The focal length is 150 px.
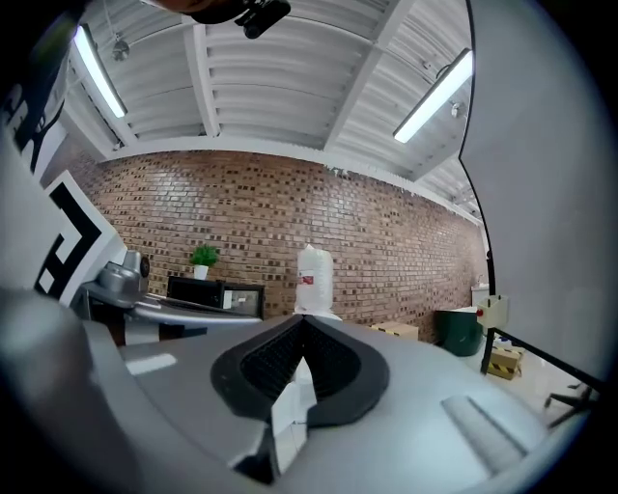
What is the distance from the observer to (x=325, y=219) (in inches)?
57.84

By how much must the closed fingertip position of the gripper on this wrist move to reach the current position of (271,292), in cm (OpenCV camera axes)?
(-30.0, 35.9, 107.0)

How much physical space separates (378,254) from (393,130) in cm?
165.7

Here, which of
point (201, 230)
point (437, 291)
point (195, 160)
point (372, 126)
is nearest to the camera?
point (201, 230)

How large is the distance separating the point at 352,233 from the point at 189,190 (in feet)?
5.772

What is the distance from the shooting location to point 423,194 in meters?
2.088

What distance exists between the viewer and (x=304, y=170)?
156.1cm

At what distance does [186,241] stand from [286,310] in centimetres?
107.6

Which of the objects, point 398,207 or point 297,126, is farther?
point 398,207

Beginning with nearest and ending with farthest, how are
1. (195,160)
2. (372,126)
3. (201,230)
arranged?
1. (201,230)
2. (195,160)
3. (372,126)

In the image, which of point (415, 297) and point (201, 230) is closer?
point (201, 230)

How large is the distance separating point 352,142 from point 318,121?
1.925ft

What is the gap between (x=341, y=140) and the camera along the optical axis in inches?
69.24

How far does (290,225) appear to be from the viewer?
1.359 metres

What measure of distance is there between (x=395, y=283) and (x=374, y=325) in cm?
61.2

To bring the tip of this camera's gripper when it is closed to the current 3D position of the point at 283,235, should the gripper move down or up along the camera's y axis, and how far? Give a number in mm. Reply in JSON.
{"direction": "up", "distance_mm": 130}

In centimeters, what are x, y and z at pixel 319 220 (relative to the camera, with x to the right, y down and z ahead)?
(11.1, -24.1, 144.9)

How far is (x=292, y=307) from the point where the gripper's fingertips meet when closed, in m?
1.195

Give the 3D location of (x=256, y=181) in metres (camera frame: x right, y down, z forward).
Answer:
(-0.530, -0.642, 1.381)

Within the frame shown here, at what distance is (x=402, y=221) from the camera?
69.46 inches

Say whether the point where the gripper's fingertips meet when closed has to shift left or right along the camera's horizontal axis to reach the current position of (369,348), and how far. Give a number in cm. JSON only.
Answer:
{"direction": "right", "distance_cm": 3.8}

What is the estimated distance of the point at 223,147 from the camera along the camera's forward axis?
4.571ft

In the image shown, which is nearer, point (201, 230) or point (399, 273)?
point (201, 230)

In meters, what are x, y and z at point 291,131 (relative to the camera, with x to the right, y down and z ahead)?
(-0.223, -1.488, 1.634)

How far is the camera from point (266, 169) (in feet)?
4.746

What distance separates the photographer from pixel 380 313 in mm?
1370

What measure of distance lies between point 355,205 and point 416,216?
3.672ft
